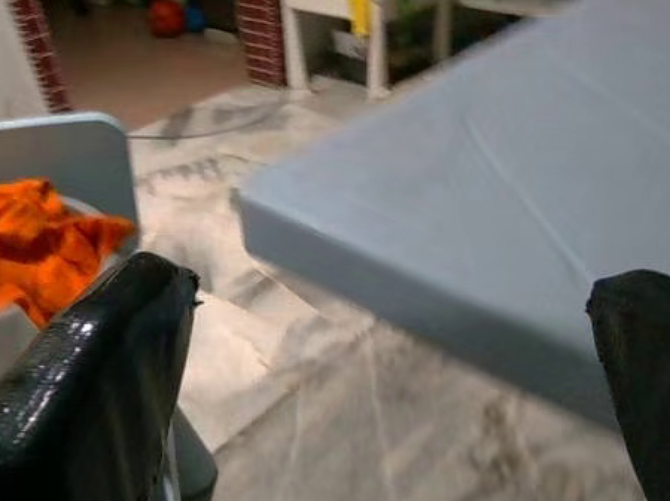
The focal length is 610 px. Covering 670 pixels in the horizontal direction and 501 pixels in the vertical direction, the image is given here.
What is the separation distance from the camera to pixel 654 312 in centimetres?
8.2

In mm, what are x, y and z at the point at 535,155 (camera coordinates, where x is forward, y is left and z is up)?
(316, -105, 50)

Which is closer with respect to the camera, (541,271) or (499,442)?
(541,271)

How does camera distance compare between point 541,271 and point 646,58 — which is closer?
point 541,271

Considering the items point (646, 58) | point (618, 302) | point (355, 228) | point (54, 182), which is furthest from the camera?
point (54, 182)

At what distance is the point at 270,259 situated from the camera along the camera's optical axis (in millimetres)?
317

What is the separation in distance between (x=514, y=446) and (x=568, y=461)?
86 millimetres

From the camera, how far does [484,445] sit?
99.7cm

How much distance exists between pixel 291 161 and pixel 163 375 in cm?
24.5

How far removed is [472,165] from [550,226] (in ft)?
0.207

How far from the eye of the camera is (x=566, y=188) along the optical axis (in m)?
0.287

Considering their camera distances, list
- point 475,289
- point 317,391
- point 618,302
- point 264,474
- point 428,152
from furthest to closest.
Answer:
point 317,391
point 264,474
point 428,152
point 475,289
point 618,302

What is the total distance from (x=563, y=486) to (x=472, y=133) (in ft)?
2.568

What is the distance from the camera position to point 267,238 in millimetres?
311

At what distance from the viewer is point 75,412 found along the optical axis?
2.44 inches

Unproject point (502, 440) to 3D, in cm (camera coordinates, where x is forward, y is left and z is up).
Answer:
(99.9, -28.1, -32.1)

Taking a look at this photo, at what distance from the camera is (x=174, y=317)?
91 millimetres

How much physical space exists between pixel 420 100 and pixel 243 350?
92.0 centimetres

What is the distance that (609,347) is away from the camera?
95 mm

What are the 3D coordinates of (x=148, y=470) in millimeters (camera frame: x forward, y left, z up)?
(82, 25, -30)

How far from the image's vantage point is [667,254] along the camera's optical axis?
24.1 cm

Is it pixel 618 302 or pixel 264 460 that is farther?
pixel 264 460

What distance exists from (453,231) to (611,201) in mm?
78
